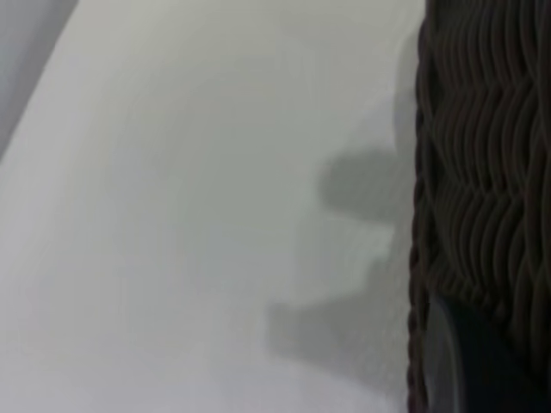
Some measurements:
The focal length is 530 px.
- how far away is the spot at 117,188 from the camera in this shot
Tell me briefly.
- 10.9 in from the camera.
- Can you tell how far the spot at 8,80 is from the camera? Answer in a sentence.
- The depth is 11.4 in.
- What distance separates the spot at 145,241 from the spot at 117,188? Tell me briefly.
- About 1.3 in apart.
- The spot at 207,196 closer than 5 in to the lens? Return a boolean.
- false
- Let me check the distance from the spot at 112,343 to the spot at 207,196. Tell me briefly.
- Best guess: 3.7 in.
